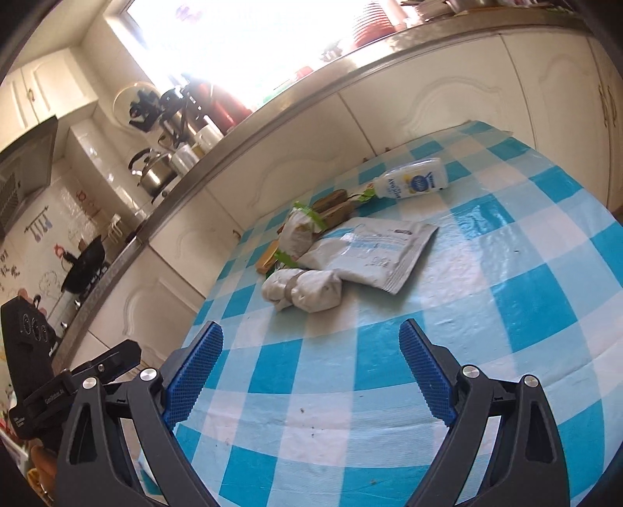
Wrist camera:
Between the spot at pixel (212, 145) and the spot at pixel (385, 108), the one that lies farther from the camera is the spot at pixel (212, 145).
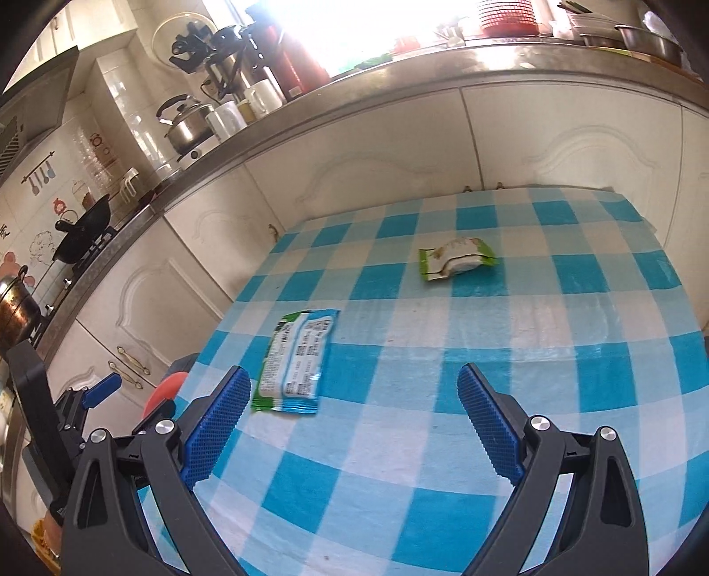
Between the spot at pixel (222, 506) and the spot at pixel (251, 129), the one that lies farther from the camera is the spot at pixel (251, 129).
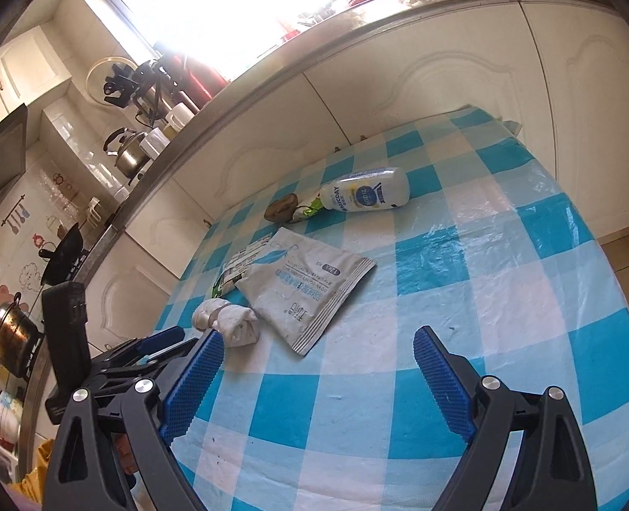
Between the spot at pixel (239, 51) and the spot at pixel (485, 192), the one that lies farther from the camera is the spot at pixel (239, 51).
